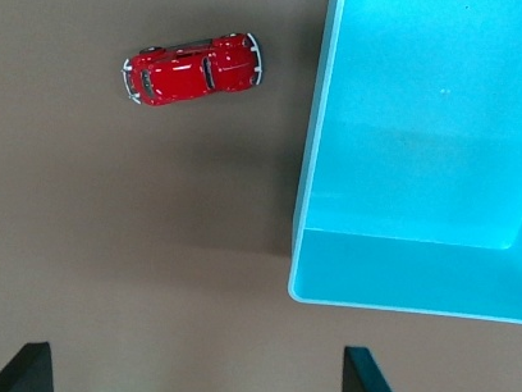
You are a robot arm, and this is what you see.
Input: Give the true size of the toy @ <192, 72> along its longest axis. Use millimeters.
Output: Best guess, 120 mm.
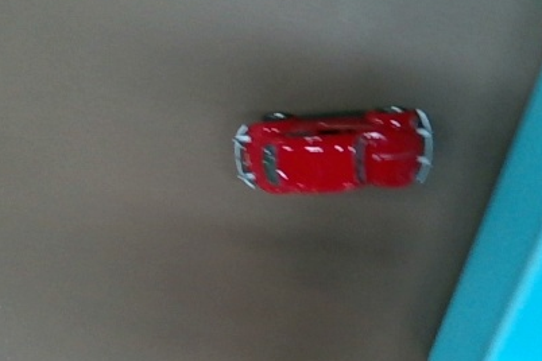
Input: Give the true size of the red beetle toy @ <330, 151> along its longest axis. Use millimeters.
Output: Best guess, 119 mm.
